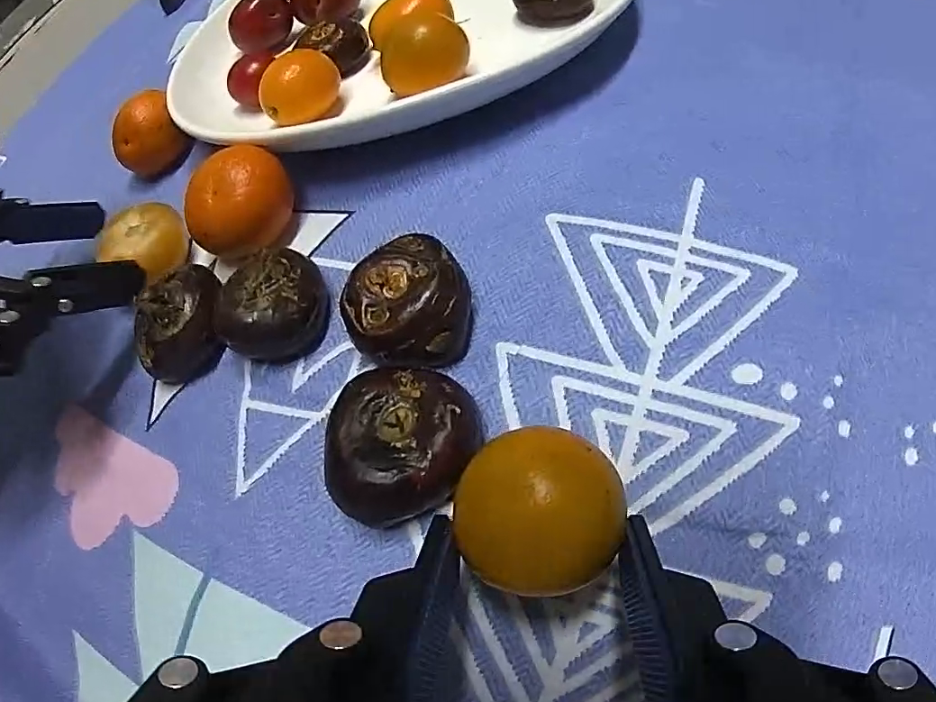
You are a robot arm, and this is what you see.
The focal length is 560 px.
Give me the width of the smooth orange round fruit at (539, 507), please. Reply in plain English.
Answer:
From the image, the width of the smooth orange round fruit at (539, 507) is estimated at 0.034 m.
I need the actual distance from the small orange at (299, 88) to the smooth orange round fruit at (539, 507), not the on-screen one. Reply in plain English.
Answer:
Going straight from the small orange at (299, 88) to the smooth orange round fruit at (539, 507) covers 0.199 m.
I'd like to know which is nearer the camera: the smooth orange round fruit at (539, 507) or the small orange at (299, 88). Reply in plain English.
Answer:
Comparing how far the smooth orange round fruit at (539, 507) and the small orange at (299, 88) are from the camera, the nearer is the smooth orange round fruit.
